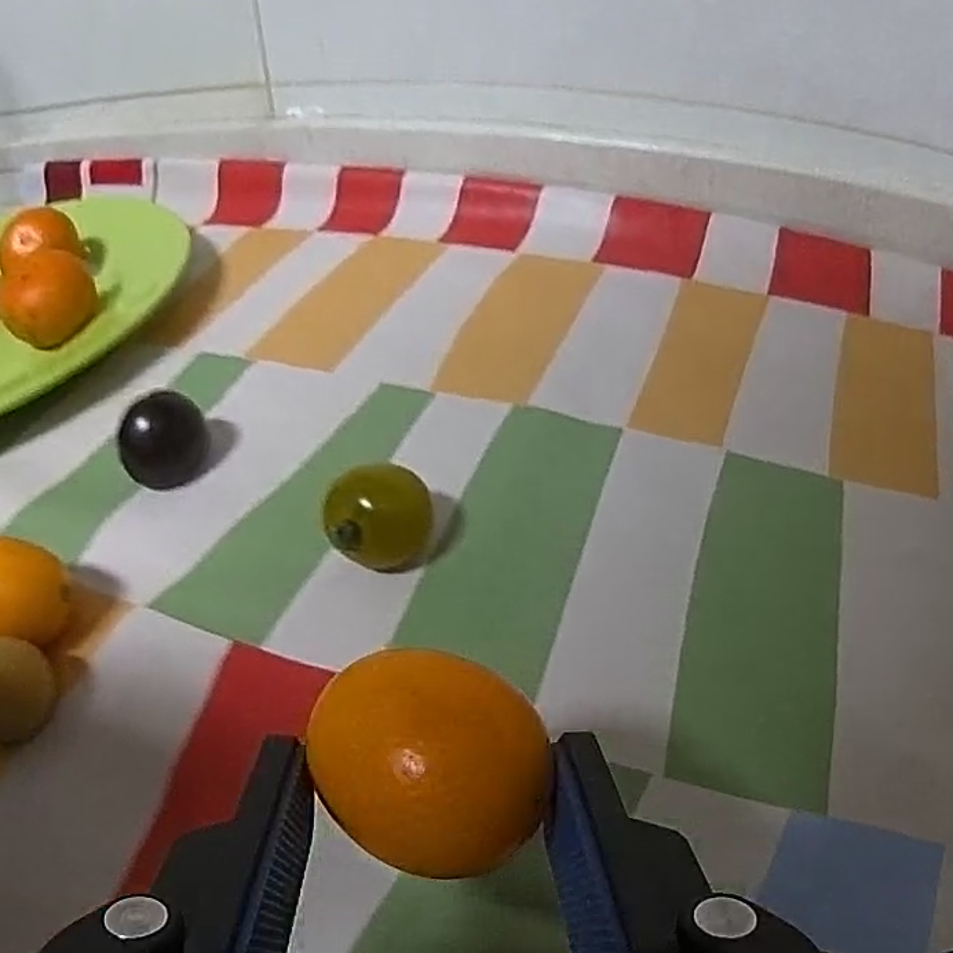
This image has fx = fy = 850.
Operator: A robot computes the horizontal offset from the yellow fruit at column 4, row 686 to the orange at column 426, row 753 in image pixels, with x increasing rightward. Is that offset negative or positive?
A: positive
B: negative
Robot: A
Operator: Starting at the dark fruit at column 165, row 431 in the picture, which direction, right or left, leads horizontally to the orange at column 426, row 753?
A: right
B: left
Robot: A
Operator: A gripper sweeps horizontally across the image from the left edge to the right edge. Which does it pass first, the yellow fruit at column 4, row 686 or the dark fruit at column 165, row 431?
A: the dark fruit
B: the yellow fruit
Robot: B
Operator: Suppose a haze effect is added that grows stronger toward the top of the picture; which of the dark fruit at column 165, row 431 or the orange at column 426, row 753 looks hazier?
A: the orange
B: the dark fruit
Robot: B
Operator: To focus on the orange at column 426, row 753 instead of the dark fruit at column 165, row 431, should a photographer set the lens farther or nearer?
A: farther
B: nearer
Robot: B
